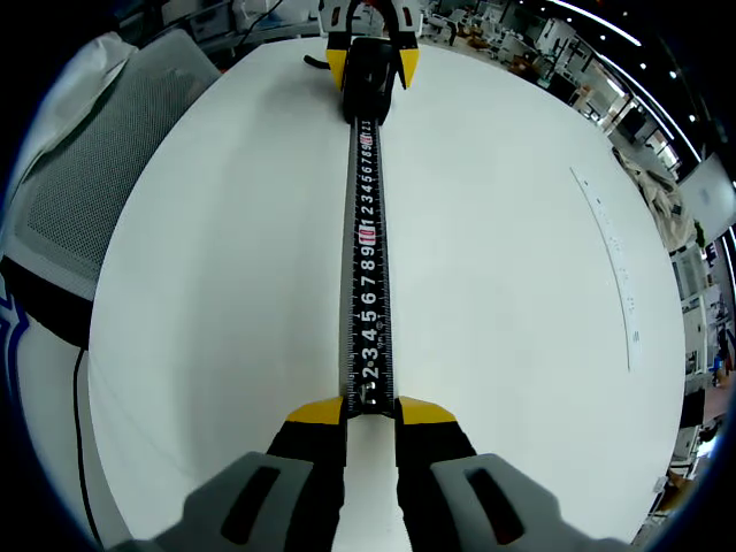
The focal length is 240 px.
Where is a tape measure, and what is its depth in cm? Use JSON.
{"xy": [369, 313], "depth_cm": 13.0}
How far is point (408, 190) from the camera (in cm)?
18.1
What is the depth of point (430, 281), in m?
0.158
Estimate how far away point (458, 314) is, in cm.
15.2
